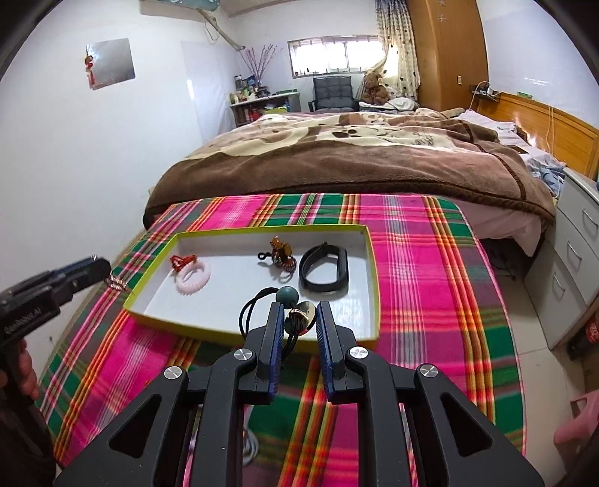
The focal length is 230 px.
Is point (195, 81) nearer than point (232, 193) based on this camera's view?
No

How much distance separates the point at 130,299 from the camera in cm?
22.7

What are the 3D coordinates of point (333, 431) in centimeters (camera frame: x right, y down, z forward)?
(2.7, 13.6, 13.4)

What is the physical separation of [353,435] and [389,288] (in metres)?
0.15

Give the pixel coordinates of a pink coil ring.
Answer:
[194, 279]

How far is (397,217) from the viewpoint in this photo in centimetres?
32.8

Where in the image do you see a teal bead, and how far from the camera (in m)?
[287, 295], 0.128 m

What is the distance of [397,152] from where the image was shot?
72.7 cm

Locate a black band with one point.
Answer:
(325, 268)

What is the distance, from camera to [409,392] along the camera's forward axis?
5.8cm

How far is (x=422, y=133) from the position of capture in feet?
2.90

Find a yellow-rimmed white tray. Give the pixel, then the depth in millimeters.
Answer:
(374, 300), 195 millimeters

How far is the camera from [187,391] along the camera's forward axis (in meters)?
0.06

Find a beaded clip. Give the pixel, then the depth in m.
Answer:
(282, 255), 0.268 m

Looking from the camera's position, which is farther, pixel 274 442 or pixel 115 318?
pixel 115 318

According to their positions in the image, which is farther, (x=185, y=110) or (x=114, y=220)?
(x=185, y=110)

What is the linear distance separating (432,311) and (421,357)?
53mm

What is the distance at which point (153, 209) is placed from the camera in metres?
0.83

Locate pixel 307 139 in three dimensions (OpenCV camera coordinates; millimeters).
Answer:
(44, -484, 909)

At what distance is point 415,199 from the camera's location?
1.169 feet

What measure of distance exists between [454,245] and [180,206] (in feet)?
1.76

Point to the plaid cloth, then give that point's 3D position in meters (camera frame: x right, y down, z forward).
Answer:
(431, 262), at (0.163, 0.014, 0.248)

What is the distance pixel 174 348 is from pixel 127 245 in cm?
149.6
